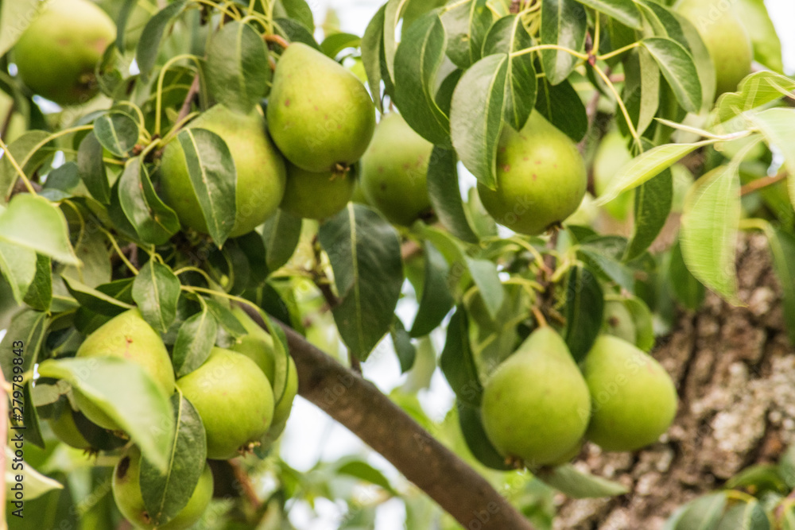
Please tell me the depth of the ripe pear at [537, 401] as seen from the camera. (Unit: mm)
704 millimeters

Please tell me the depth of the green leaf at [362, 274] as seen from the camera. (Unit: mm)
729 millimeters

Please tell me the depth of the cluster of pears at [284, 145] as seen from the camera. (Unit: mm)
641 millimeters

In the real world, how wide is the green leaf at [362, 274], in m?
0.041 meters

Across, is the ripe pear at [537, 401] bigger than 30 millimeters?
yes

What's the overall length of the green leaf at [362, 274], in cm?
9.1 centimeters

